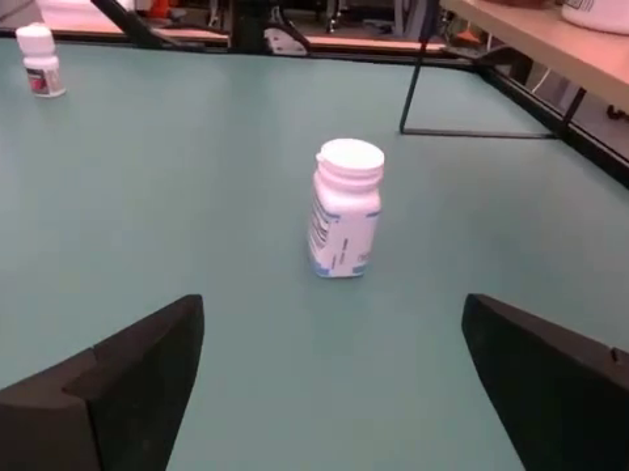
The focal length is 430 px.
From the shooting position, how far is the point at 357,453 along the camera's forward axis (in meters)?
0.201

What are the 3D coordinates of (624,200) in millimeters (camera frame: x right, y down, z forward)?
(299, -34, 422)

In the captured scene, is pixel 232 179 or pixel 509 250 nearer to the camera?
pixel 509 250

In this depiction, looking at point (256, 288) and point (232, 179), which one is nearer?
point (256, 288)

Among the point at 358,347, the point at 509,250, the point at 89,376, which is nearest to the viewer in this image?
the point at 89,376

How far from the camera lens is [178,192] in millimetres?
343

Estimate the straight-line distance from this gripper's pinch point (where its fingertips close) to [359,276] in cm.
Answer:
18.7

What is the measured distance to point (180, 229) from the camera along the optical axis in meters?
0.309

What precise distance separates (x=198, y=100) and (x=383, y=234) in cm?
28.7

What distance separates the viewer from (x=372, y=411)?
8.63 inches

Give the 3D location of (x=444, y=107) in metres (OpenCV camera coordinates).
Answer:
(0.167, -0.165, 0.555)

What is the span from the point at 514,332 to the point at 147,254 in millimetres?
251

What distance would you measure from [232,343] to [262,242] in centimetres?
9.0

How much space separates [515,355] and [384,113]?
46.5cm

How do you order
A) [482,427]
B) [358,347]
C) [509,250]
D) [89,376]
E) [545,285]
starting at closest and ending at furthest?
[89,376] < [482,427] < [358,347] < [545,285] < [509,250]

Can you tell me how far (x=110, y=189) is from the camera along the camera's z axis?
1.105 feet

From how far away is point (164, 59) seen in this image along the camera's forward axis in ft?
1.877

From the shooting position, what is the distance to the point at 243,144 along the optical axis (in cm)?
41.7

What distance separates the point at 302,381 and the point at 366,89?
44.5cm

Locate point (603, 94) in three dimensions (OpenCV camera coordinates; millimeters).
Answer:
(148, -72, 224)

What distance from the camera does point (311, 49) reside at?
64.5 cm

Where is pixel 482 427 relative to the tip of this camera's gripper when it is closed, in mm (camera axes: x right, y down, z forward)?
(82, 80, 111)

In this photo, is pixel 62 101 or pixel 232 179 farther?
pixel 62 101

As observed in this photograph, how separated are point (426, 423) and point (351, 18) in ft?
12.472

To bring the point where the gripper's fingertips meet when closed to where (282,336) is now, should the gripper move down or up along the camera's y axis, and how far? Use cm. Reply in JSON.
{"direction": "down", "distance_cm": 4.1}

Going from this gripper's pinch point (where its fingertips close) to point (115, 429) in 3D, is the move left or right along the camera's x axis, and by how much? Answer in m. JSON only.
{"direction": "left", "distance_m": 0.035}

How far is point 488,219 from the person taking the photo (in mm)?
370
